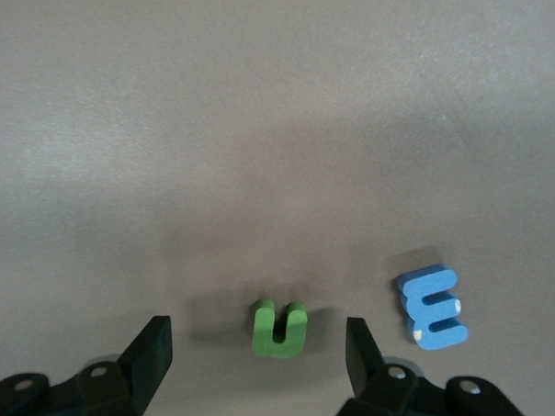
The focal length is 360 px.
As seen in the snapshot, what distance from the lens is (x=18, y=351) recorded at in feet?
0.546

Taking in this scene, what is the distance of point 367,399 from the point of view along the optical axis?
92 millimetres

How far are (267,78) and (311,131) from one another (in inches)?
1.09

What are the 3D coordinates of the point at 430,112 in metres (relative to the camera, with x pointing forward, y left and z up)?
(0.147, -0.064, 0.040)

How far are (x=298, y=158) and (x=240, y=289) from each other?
2.53 inches

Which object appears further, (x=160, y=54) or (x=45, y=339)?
(x=45, y=339)

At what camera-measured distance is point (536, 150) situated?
150 millimetres

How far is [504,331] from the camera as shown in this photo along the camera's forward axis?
166mm

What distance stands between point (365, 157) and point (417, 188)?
27 millimetres

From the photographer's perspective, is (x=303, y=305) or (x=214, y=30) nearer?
(x=214, y=30)

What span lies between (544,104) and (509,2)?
44 mm

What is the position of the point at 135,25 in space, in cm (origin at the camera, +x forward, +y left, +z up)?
(14.1, 5.6, 7.3)

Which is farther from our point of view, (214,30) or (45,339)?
(45,339)

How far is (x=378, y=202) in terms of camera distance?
154 mm

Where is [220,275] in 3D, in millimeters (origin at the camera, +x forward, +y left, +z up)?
(160, 25, -30)

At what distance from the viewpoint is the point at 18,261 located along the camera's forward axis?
0.158 meters

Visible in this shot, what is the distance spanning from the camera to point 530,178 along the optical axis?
152 mm

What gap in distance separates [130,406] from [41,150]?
11.5cm

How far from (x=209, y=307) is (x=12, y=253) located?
0.090 m

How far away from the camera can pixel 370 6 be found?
5.50 inches

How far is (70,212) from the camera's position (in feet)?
0.507
